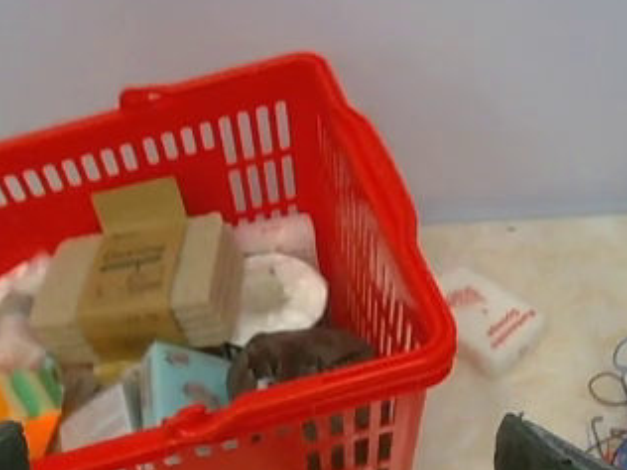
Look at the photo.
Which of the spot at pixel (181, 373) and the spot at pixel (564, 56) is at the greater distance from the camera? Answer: the spot at pixel (564, 56)
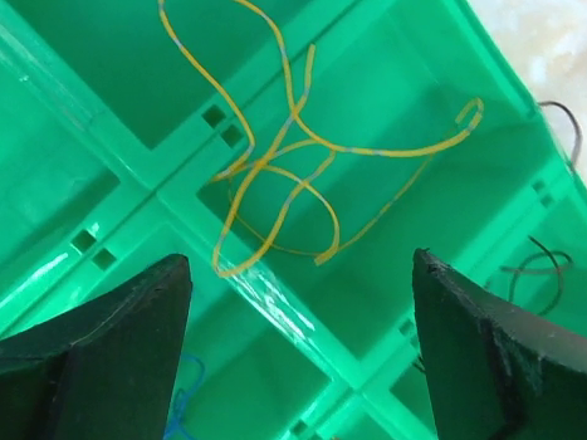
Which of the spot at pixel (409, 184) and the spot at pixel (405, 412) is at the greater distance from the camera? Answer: the spot at pixel (409, 184)
